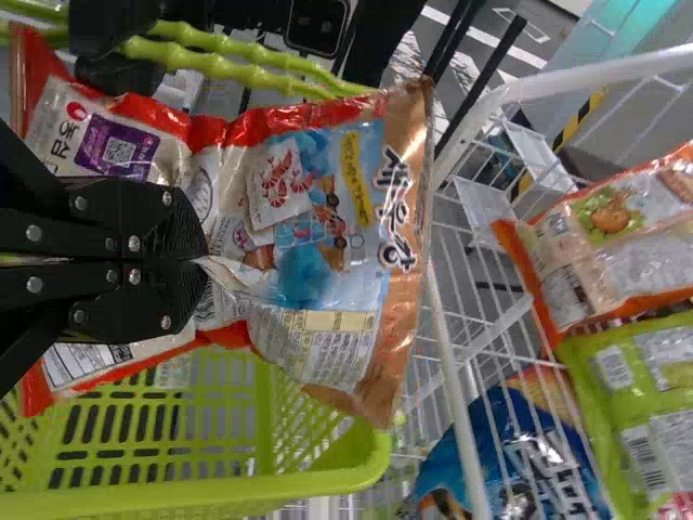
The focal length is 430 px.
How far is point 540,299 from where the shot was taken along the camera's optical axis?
444 millimetres

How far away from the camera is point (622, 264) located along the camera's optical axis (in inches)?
15.63

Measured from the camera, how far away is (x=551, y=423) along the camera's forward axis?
0.386 metres

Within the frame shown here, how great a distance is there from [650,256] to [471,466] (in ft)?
0.845

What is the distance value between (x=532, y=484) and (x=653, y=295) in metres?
0.206

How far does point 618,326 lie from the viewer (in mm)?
396

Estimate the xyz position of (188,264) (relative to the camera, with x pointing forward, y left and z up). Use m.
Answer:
(0.136, 0.052, -0.002)

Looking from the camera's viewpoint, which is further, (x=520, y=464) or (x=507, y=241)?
(x=507, y=241)

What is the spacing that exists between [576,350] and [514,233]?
5.78 inches

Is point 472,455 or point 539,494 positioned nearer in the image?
point 472,455

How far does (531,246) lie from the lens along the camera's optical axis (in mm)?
464

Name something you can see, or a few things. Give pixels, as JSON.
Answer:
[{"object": "green basket", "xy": [217, 492]}]

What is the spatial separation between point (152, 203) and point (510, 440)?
1.288 feet

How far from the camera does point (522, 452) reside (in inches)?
15.43

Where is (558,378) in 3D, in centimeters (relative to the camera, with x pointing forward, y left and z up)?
(40.1, -19.6, -11.5)

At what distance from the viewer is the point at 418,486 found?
485mm

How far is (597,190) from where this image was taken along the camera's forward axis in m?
0.450

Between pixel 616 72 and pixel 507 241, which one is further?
pixel 507 241
